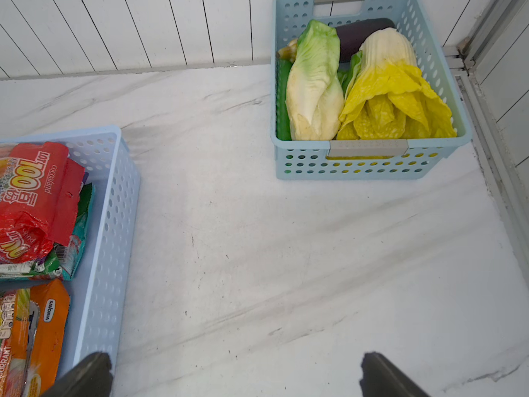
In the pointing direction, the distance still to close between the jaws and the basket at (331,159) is 25.1 cm.
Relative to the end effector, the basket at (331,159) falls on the right.
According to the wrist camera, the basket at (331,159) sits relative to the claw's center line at 0.7 cm up.
